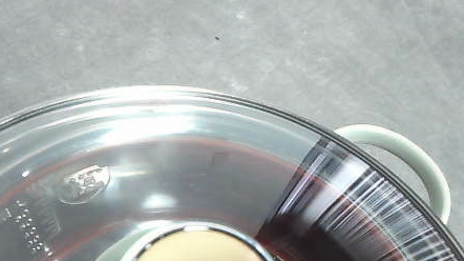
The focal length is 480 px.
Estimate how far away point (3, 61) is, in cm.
40.4
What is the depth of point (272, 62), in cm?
43.2
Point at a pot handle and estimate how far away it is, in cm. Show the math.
Location: (410, 154)
Opposite edges: (360, 124), (450, 201)
Span in pixels = √((450 - 360)² + (201 - 124)²) = 118 px
True span ≈ 5.8 cm
Depth = focal length × true span / span in pixels = 480 × 5.8 / 118 = 23.6 cm
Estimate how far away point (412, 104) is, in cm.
42.2
